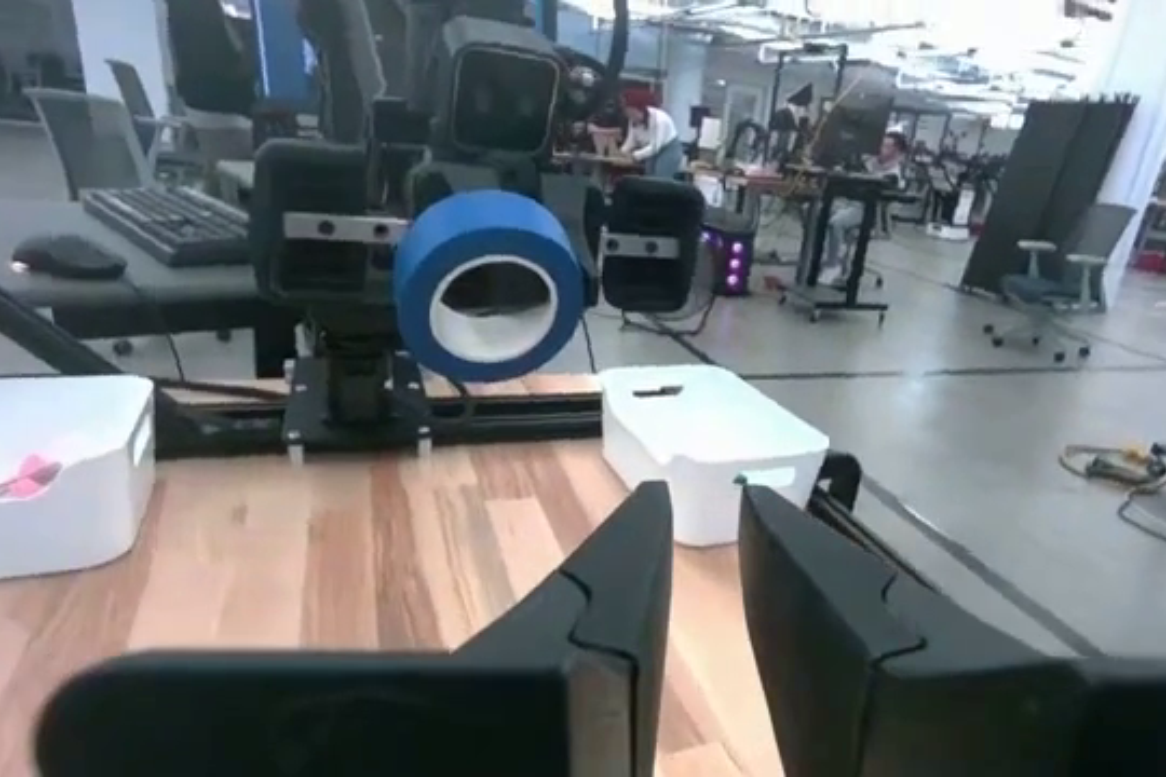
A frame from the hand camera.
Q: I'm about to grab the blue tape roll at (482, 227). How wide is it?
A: Around 59 millimeters across.
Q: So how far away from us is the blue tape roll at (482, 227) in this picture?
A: The blue tape roll at (482, 227) sits about 211 millimeters away.
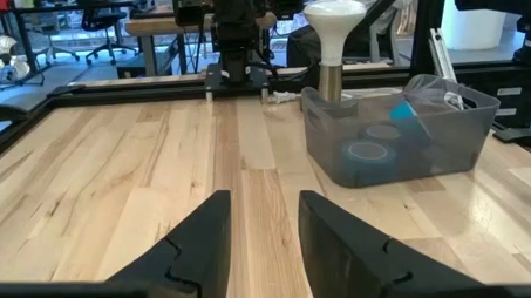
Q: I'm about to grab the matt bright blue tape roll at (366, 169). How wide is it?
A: Around 63 millimeters across.
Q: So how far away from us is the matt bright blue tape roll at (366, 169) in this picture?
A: The matt bright blue tape roll at (366, 169) sits about 416 millimeters away.
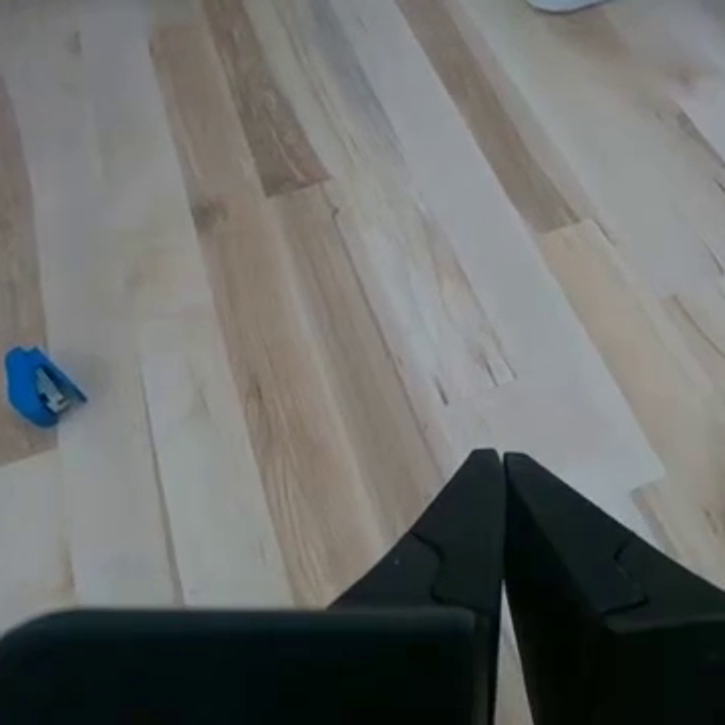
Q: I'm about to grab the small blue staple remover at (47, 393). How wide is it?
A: Around 26 millimeters across.
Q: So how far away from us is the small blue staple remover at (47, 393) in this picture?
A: The small blue staple remover at (47, 393) sits about 312 millimeters away.
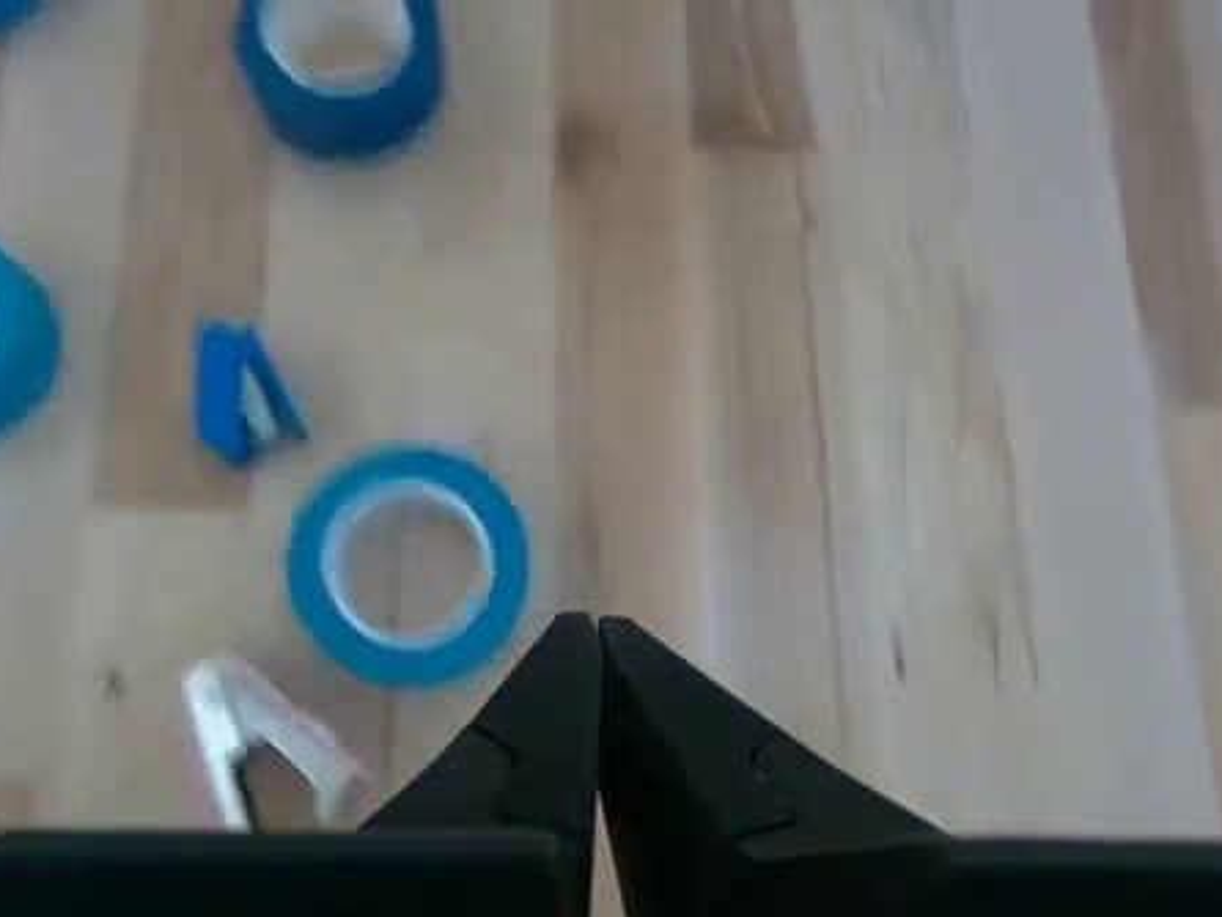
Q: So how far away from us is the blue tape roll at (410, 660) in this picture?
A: The blue tape roll at (410, 660) sits about 221 millimeters away.
